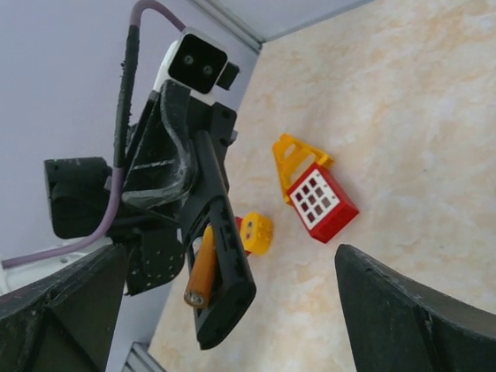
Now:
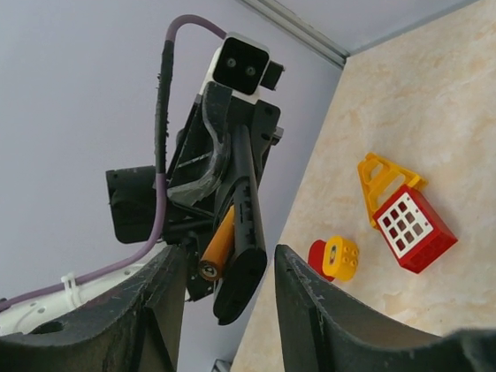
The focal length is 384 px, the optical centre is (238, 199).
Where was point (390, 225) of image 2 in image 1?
[302, 200]
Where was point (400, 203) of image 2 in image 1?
[311, 179]
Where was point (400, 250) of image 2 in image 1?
[311, 222]
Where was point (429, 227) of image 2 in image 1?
[336, 200]
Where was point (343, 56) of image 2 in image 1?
[259, 41]
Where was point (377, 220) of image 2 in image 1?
[290, 196]
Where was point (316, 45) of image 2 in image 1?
[234, 29]
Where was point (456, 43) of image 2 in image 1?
[360, 36]
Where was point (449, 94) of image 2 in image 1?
[354, 81]
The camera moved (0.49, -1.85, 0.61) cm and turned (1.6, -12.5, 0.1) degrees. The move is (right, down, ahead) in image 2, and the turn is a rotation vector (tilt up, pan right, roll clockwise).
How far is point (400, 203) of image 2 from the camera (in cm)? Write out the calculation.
Same point in image 1: (311, 179)
Lens distortion: small
Corrected for the turn = (311, 179) rotated by (-1.6, 12.5, -0.1) degrees = (403, 189)
Shift in y = 189 − 203 = -14 px
Pixels from centre = 189 − 199 = -10 px
Depth = (focal length × move down − pixels from centre × move ahead) ÷ shift = (384 × (-1.85) − (-10) × 0.61) ÷ (-14) = (-710.4 − (-6.1)) ÷ (-14) = -704.3 ÷ (-14) = 50.3 cm
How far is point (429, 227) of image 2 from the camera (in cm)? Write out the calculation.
Same point in image 1: (336, 200)
Lens distortion: small
Corrected for the turn = (336, 200) rotated by (-1.6, 12.5, -0.1) degrees = (432, 211)
Shift in y = 211 − 227 = -16 px
Pixels from centre = 211 − 199 = 12 px
Depth = (focal length × move down − pixels from centre × move ahead) ÷ shift = (384 × (-1.85) − 12 × 0.61) ÷ (-16) = (-710.4 − 7.32) ÷ (-16) = -717.72 ÷ (-16) = 44.9 cm
